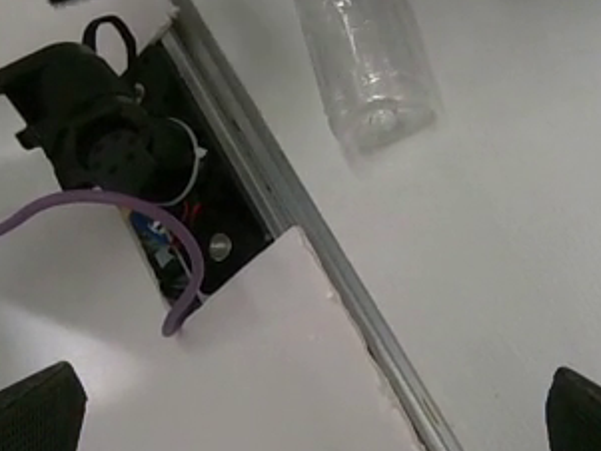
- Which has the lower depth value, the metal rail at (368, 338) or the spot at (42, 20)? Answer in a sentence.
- Measured from the camera, the closer of the metal rail at (368, 338) and the spot at (42, 20) is the metal rail at (368, 338).
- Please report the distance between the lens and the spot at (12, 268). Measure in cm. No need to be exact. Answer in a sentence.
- Along the camera's viewing axis, the spot at (12, 268) is 71 cm out.
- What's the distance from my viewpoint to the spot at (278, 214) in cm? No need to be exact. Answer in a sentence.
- Seen from the camera, the spot at (278, 214) lies at a depth of 56 cm.
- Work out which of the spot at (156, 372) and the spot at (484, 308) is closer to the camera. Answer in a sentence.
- The nearer to the camera, of the spot at (156, 372) and the spot at (484, 308), is the spot at (484, 308).
